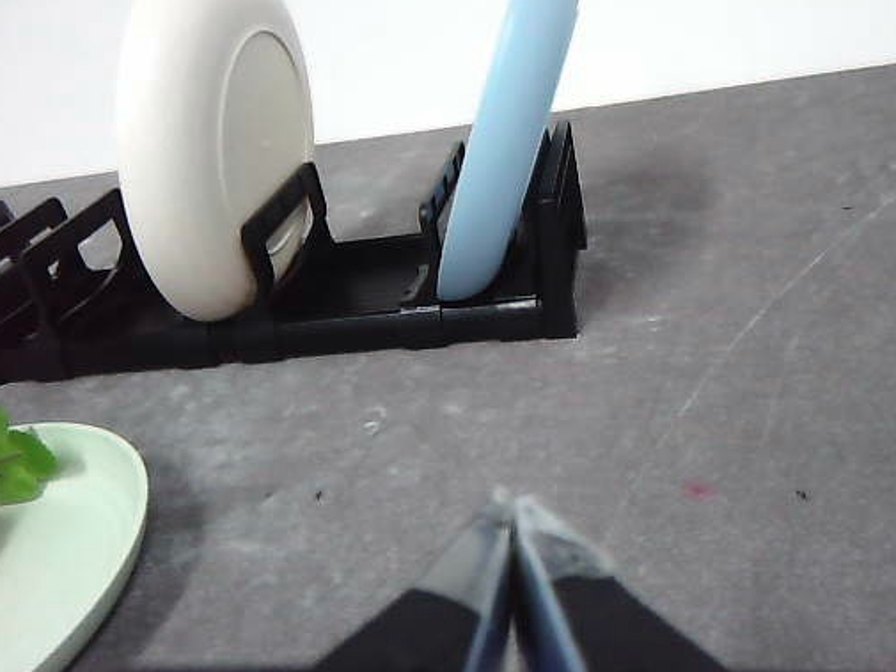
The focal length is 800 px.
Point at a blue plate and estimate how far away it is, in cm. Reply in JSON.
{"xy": [538, 27], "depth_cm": 32.0}
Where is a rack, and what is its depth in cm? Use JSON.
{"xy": [36, 314], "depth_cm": 50.1}
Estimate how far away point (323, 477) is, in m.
0.354
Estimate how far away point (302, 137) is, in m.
0.484
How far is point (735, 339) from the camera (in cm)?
38.5
